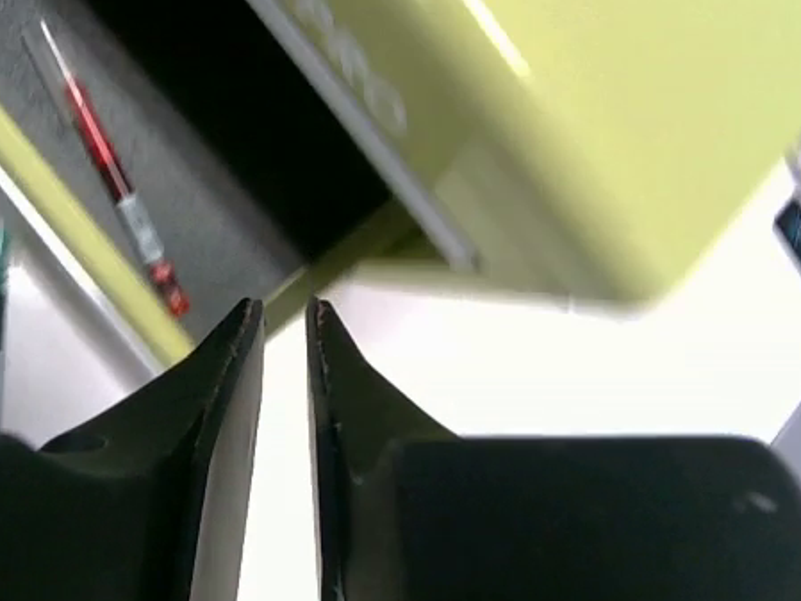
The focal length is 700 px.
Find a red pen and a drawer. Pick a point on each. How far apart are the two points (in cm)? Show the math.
Red pen: pixel (74, 104), depth ≈ 31.3 cm
Drawer: pixel (264, 200), depth ≈ 34.4 cm
Difference in the image plane ≈ 9.3 cm
Depth difference = 34.4 - 31.3 = 3.1 cm
Straight-line distance = √(difference in the image plane² + depth difference²) = √(9.3² + 3.1²) = 9.8 cm
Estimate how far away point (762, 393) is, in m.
0.478
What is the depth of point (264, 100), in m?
0.343
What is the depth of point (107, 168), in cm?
31.2
